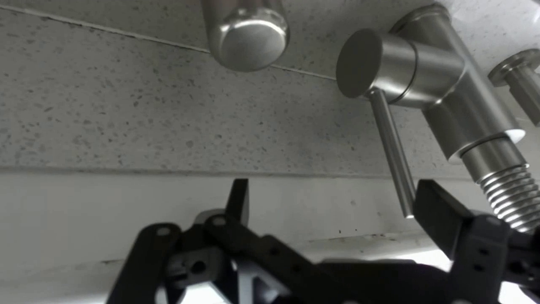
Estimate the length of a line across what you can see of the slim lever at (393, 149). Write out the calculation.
Real size ≈ 7.8 cm
Endpoints: (376, 90), (412, 214)
Size in the image = √((412 − 376)² + (214 − 90)²) = 129 px
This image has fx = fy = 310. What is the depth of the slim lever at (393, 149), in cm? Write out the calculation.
Depth = focal length × real size / size in the image = 310 × 7.8 / 129 = 18.7 cm
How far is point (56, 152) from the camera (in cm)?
15.4
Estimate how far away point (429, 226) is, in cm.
14.5
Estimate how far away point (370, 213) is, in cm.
23.5
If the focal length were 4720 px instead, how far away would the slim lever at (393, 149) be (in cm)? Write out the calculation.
Depth = focal length × real size / size in the image = 4720 × 7.8 / 129 = 285.4 cm
